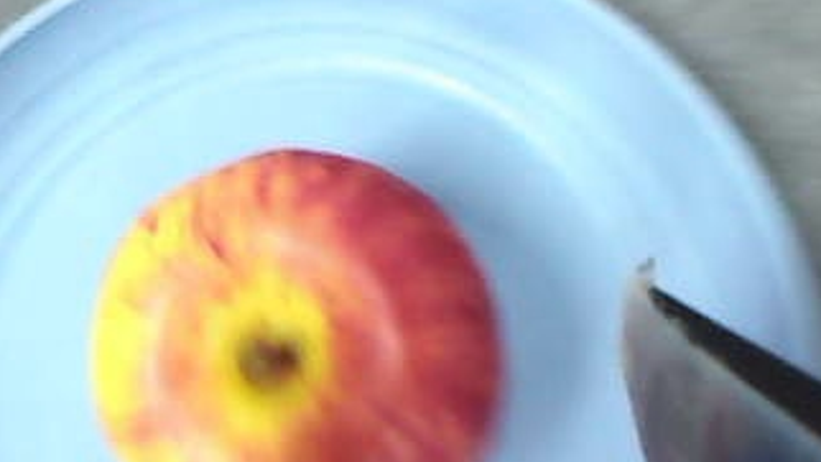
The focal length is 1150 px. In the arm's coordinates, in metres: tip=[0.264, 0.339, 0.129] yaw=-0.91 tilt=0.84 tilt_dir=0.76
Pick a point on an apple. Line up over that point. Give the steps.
Apple: pixel (294, 353)
Going straight down, the gripper lands at: (326, 394)
Offset right in the image ≈ -0.005 m
Offset up in the image ≈ 0.006 m
Image right, in the arm's axes = (cos(yaw), sin(yaw)) = (cos(-0.91), sin(-0.91)) = (0.614, -0.790)
Image up, in the arm's axes = (-sin(yaw), cos(yaw)) = (0.790, 0.614)
Move = offset right · image right + offset up · image up = -0.005 · (0.614, -0.790) + 0.006 · (0.790, 0.614) = (0.002, 0.008) m
Target = tip + move = (0.264, 0.339) + (0.002, 0.008) = (0.266, 0.347) m
Length of the move = √(0.002² + 0.008²) = 0.008 m
Already lined up (within 0.02 m)? 0.008 < 0.02, so yes
